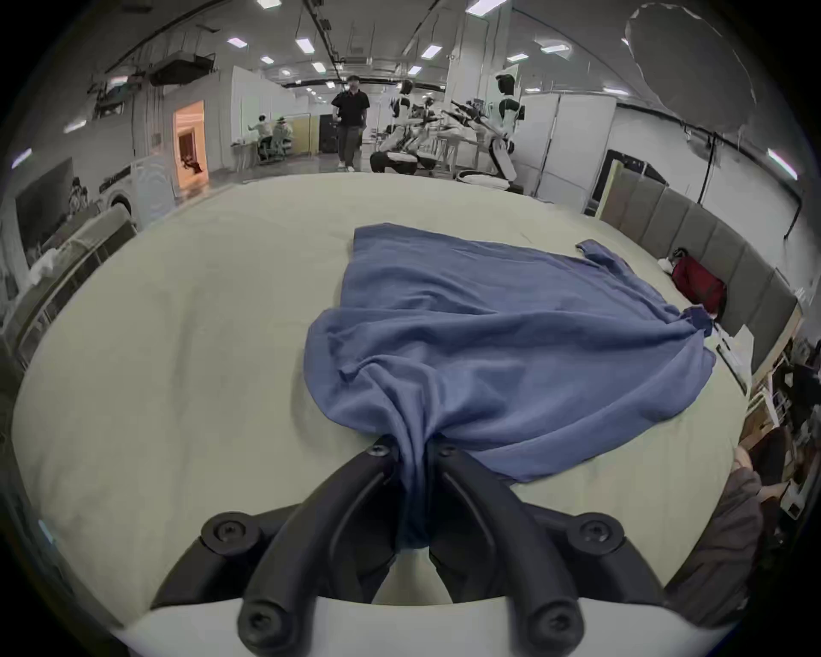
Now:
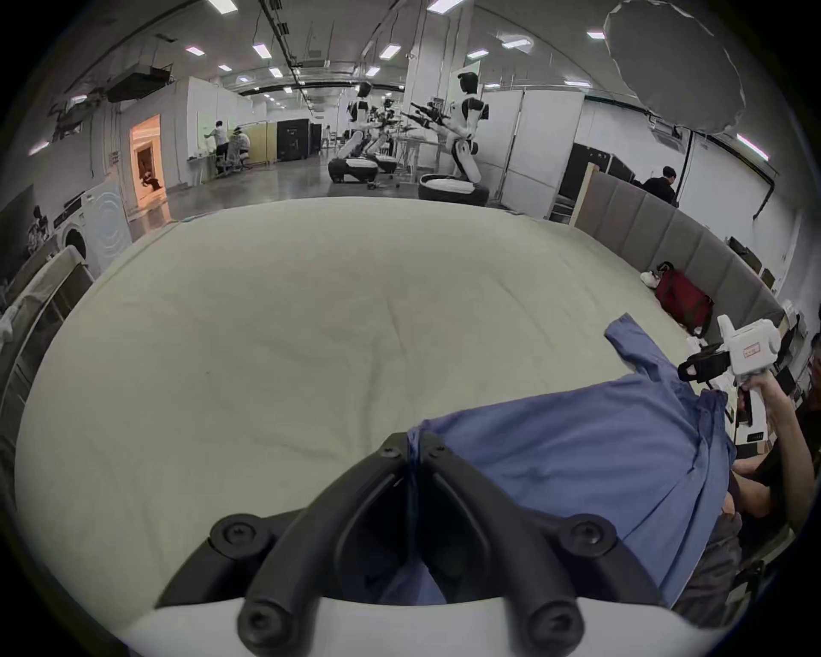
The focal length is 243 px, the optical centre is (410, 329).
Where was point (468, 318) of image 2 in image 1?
[486, 238]
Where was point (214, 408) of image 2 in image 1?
[284, 257]
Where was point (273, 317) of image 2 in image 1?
[336, 222]
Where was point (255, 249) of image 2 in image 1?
[317, 194]
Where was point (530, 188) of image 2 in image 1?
[565, 190]
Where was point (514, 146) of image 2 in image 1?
[550, 149]
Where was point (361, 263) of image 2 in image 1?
[404, 205]
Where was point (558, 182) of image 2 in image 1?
[592, 186]
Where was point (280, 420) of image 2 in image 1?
[338, 261]
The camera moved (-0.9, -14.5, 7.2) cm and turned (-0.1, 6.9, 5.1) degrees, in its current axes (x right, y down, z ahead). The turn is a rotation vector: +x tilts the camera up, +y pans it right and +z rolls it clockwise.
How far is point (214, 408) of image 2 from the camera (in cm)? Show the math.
Same point in image 1: (284, 257)
Lens distortion: too large to triangulate
Depth by eye ≈ 16.7 cm
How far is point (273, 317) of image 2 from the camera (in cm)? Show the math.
Same point in image 1: (336, 222)
Lens distortion: too large to triangulate
Depth by eye ≈ 26.5 cm
